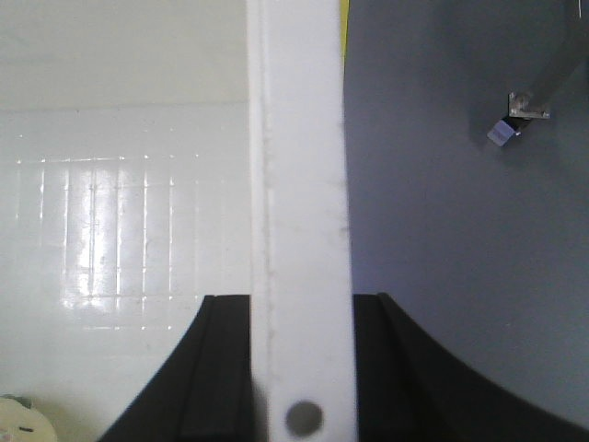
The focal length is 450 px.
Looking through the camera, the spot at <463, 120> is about 1.178 metres away.
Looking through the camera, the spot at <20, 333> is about 0.333 metres away.
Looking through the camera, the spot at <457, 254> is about 1.132 metres away.
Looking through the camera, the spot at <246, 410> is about 0.074 metres away.
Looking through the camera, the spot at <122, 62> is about 0.249 metres away.
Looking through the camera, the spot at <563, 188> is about 1.130 metres away.
